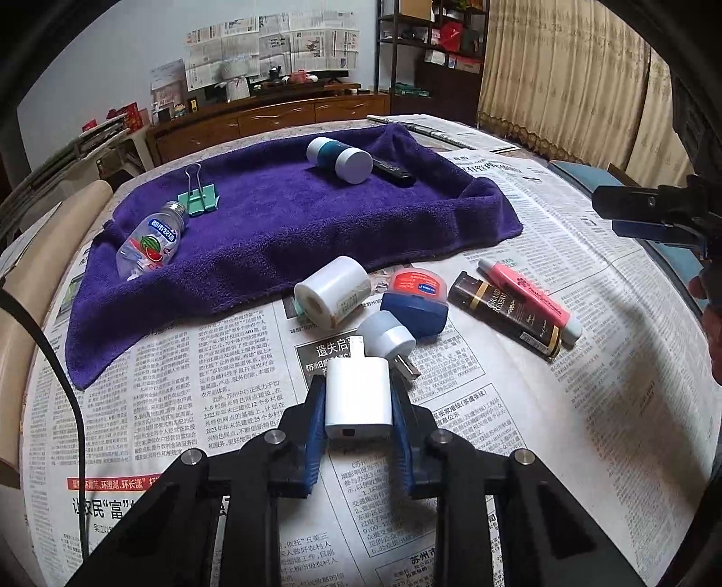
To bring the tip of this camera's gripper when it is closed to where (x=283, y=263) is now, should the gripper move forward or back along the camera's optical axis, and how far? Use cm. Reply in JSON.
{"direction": "forward", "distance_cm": 2.3}

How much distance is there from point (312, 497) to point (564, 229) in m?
0.332

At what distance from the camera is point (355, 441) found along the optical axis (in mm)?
114

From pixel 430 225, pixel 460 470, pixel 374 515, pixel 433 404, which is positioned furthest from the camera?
pixel 430 225

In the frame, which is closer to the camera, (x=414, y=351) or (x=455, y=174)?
(x=414, y=351)

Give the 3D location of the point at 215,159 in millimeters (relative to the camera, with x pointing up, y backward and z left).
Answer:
(180, -256, 164)

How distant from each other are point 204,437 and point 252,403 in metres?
0.031

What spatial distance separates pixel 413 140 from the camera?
0.884 feet

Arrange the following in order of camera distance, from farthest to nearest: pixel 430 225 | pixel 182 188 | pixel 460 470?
pixel 182 188 → pixel 430 225 → pixel 460 470

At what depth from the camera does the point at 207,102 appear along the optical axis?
4.348ft

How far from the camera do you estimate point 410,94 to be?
69.66 inches

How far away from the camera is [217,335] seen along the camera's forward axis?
5.83 inches

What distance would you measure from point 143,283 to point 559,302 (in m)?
0.280

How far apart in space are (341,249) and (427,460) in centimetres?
12.4

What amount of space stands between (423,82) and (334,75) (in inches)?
36.20

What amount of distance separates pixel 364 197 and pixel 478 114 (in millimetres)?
2942

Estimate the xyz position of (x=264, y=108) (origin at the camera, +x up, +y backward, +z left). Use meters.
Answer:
(1.434, -1.466, 0.640)

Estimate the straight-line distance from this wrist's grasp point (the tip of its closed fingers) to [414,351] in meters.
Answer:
0.037

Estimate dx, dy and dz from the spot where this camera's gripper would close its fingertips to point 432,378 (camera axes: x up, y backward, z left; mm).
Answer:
(3, -2, -38)

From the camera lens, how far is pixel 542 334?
0.138m

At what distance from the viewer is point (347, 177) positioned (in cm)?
24.1

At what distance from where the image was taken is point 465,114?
2.064 m

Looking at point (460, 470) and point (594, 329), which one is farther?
point (594, 329)

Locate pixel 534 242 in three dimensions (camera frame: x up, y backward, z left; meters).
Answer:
(0.066, -0.213, -0.164)

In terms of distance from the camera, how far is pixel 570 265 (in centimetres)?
19.7

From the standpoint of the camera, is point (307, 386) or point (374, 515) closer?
point (374, 515)

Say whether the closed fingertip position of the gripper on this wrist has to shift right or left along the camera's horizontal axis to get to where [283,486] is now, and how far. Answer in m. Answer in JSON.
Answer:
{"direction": "left", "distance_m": 0.019}
